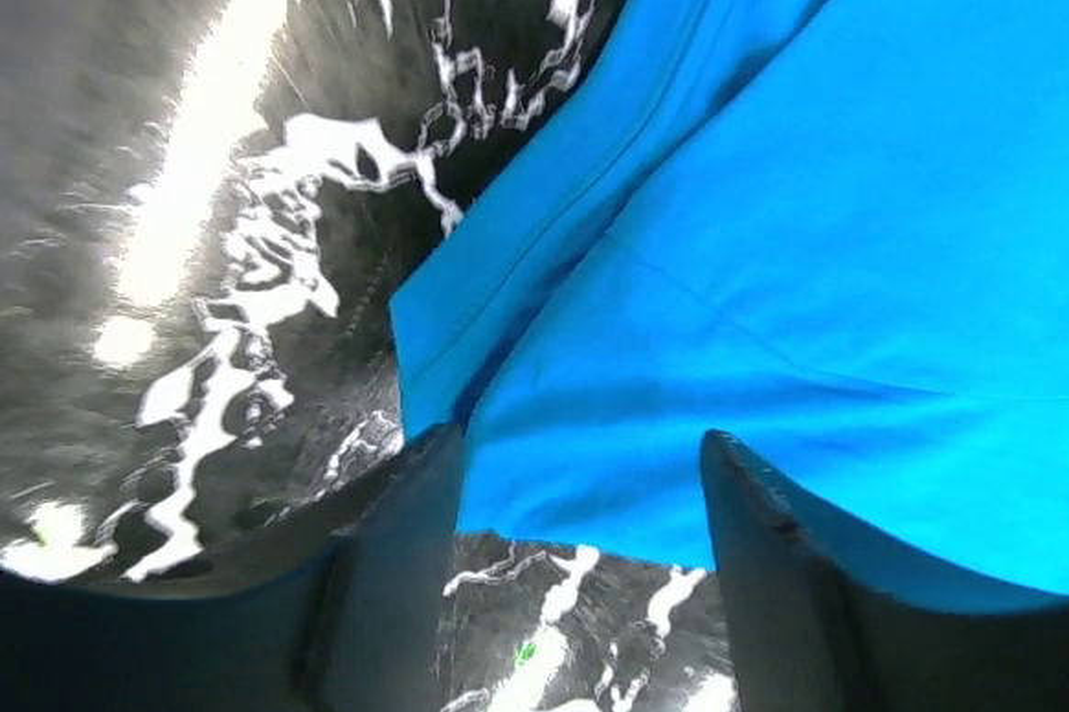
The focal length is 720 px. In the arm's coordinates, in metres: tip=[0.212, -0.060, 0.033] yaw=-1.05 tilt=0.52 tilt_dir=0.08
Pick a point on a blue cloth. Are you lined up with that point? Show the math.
Blue cloth: at (842, 217)
Where the gripper would land: (558, 399)
Gap right in the image ≈ 0.069 m
Gap up in the image ≈ 0.041 m
Image right, in the arm's axes = (cos(yaw), sin(yaw)) = (cos(-1.05), sin(-1.05)) = (0.498, -0.867)
Image up, in the arm's axes = (-sin(yaw), cos(yaw)) = (0.867, 0.498)
Move = gap right × image right + gap up × image up = 0.069 × (0.498, -0.867) + 0.041 × (0.867, 0.498) = (0.070, -0.039) m
New position = tip + move = (0.212, -0.060) + (0.070, -0.039) = (0.282, -0.099) m
Distance to move = √(0.070² + (-0.039)²) = 0.080 m
Lined up (within 0.02 m)? 0.080 ≥ 0.02, so no
